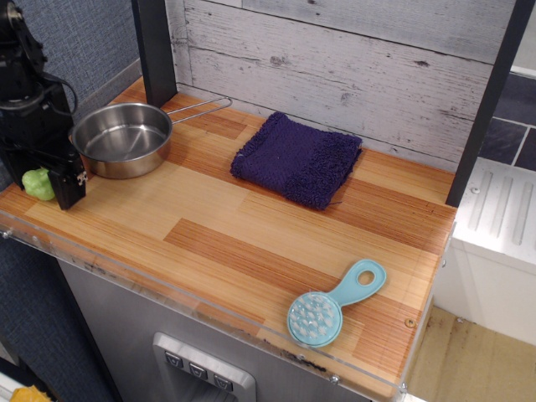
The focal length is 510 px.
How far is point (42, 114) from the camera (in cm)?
42.2
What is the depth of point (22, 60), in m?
0.389
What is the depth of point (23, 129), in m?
0.415
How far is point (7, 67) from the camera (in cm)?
38.1
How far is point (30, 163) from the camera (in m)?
0.482
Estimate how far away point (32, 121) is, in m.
0.415
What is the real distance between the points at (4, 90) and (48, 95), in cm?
3.5
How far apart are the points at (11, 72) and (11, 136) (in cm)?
6.9
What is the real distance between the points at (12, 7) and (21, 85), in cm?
5.7
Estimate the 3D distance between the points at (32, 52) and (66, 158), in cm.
8.6
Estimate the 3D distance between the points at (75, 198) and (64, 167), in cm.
4.6
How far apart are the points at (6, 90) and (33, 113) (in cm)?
2.7
